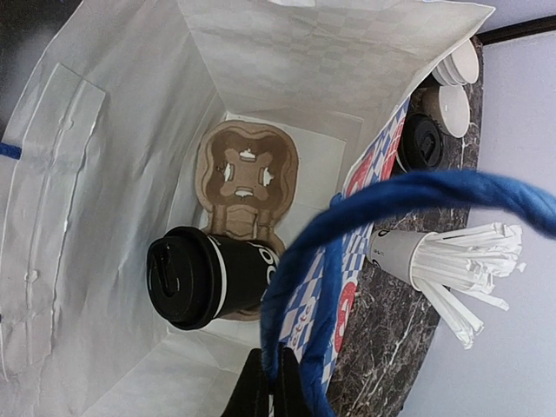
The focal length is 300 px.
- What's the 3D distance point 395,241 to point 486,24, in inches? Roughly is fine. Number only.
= 30
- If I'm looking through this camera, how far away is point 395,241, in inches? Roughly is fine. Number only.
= 16
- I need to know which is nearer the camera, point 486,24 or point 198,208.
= point 198,208
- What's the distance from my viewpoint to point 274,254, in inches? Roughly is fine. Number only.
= 13
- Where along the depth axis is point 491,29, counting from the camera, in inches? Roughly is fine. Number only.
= 23
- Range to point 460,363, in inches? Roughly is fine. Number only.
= 22
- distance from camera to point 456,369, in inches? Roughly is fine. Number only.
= 22
